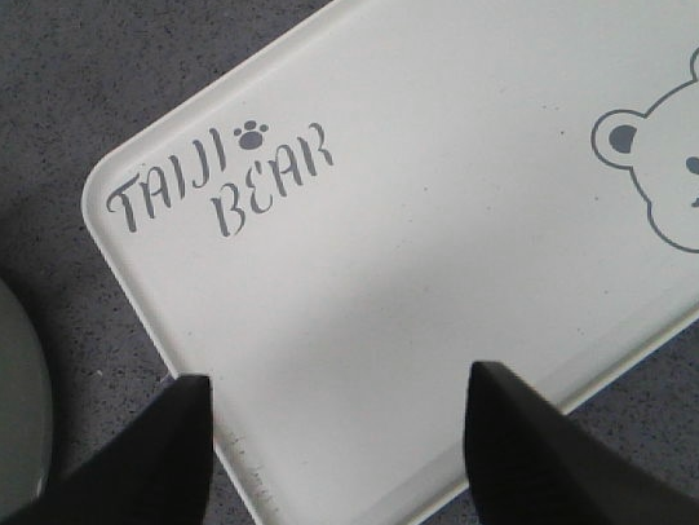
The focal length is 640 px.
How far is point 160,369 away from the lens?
1.160ft

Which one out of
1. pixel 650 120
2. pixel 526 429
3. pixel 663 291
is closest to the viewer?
pixel 526 429

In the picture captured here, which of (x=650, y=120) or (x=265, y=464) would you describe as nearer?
(x=265, y=464)

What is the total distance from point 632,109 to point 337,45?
0.17 m

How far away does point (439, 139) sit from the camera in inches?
14.34

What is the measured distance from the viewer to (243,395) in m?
0.34

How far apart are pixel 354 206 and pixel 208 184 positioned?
89mm

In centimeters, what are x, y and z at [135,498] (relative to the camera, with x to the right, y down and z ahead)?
(-2.6, 2.8, 7.7)

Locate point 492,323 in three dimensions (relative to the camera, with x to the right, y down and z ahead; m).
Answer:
(0.073, 0.031, 0.330)

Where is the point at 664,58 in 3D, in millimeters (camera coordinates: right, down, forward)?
(174, -113, 358)

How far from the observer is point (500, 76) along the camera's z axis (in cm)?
37.0

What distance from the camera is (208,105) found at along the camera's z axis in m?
0.39

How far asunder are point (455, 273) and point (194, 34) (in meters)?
0.23

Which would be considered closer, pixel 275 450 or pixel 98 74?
pixel 275 450

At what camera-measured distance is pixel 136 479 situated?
80 millimetres

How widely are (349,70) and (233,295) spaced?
0.499 ft

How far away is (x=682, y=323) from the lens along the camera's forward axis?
1.026 feet

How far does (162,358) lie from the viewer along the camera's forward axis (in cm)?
35.5

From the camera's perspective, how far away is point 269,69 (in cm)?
39.3

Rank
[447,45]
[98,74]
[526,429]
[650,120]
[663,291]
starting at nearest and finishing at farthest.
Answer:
[526,429] → [663,291] → [650,120] → [447,45] → [98,74]

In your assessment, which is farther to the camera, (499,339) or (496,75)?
(496,75)

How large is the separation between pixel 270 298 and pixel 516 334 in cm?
13.1

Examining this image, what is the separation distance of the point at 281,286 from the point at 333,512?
11.9 cm
